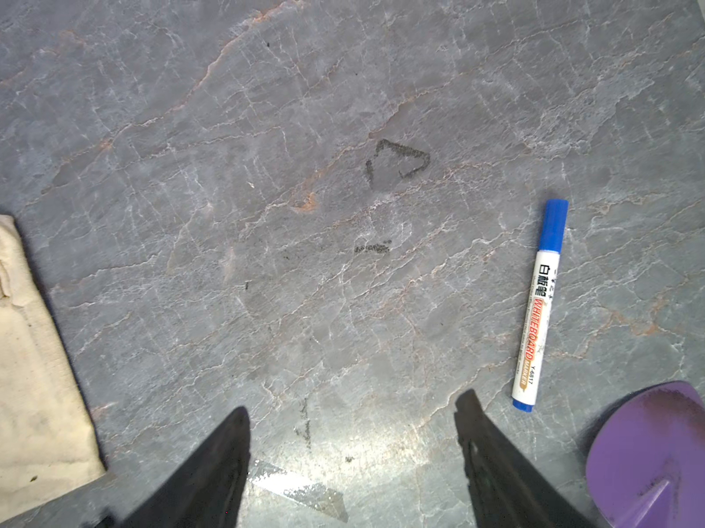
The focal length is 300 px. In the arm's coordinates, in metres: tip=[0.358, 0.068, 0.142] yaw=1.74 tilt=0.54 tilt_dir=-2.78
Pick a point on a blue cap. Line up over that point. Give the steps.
Blue cap: pixel (558, 206)
Going straight down, the gripper lands at: (373, 337)
Offset right in the picture ≈ 0.127 m
Offset up in the picture ≈ 0.087 m
Picture right, in the arm's axes = (cos(yaw), sin(yaw)) = (cos(1.74), sin(1.74)) = (-0.168, 0.986)
Picture up, in the arm's axes = (-sin(yaw), cos(yaw)) = (-0.986, -0.168)
Move = offset right × picture right + offset up × picture up = 0.127 × (-0.168, 0.986) + 0.087 × (-0.986, -0.168) = (-0.107, 0.111) m
New position = tip + move = (0.358, 0.068) + (-0.107, 0.111) = (0.251, 0.179) m
Distance to move = √((-0.107)² + 0.111²) = 0.154 m
Lined up already (within 0.02 m)? 0.154 ≥ 0.02, so no
